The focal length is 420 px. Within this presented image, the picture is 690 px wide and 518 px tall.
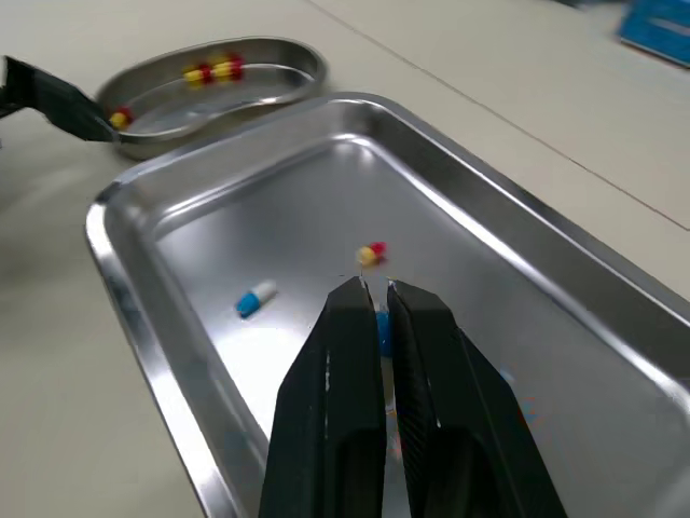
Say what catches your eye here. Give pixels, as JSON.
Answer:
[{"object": "blue-white capsule", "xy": [382, 330]}]

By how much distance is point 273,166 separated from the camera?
28.7 centimetres

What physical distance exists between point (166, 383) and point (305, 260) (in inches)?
3.89

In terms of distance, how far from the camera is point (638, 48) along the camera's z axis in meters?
0.388

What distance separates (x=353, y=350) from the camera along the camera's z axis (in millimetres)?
69

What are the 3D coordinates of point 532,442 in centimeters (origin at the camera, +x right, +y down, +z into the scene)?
(2.7, 2.6, 6.0)

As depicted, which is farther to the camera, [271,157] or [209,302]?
[271,157]

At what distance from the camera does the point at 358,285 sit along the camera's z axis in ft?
0.300

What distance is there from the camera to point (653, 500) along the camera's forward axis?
6.35 inches

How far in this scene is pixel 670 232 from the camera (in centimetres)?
25.1

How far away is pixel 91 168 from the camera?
0.952 ft

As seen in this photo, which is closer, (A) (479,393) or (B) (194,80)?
(A) (479,393)

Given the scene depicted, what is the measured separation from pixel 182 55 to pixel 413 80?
0.647 feet

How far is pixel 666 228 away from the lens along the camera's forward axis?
25.3 centimetres

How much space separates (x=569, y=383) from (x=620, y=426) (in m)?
0.025

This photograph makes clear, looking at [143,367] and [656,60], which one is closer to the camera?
[143,367]

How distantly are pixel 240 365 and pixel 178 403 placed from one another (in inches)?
1.51

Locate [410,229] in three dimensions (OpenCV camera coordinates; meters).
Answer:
(0.040, -0.019, 0.254)
